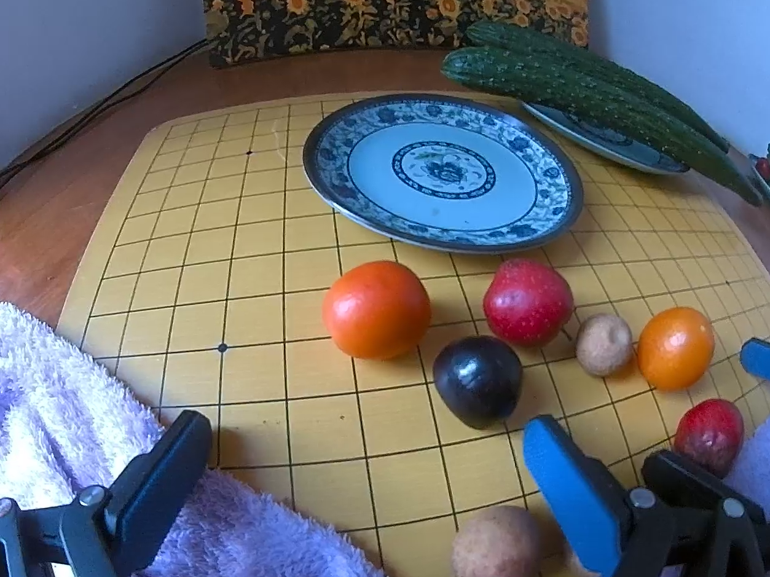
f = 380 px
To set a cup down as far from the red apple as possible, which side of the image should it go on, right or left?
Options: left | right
left
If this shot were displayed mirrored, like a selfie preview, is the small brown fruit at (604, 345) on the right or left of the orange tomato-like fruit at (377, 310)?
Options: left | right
left
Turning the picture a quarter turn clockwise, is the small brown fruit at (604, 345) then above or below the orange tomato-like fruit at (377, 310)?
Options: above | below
below
